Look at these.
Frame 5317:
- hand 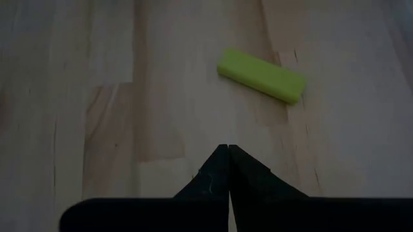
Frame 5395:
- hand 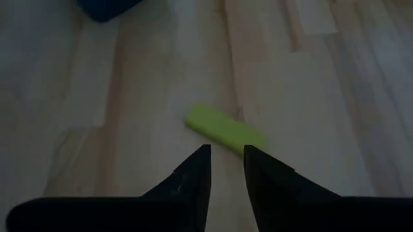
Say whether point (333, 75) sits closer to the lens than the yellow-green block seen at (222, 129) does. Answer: Nope
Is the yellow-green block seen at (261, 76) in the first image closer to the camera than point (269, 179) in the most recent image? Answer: Nope
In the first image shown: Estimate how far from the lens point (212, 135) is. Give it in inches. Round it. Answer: 7 inches
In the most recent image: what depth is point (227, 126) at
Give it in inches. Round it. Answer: 8 inches
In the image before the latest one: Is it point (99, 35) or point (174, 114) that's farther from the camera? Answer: Point (99, 35)
